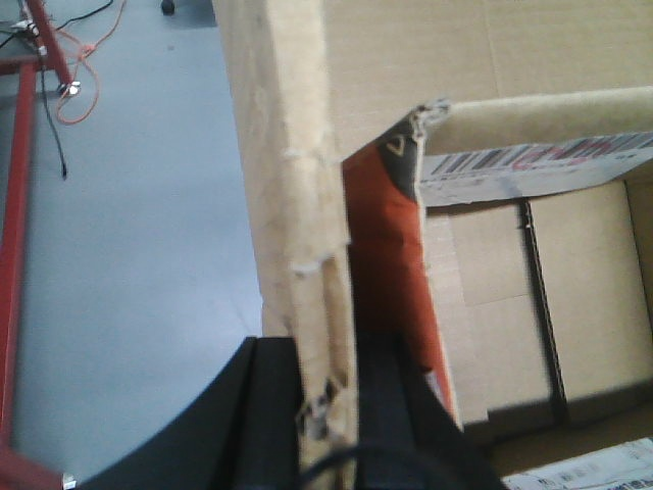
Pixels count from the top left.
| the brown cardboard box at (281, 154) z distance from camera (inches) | 3.6 |
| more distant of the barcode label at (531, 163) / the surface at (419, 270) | barcode label at (531, 163) |
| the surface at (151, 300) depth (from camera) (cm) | 109.2 |
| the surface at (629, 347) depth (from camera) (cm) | 29.2 |
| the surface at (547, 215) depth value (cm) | 29.0 |
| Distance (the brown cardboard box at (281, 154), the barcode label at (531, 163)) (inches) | 6.0 |
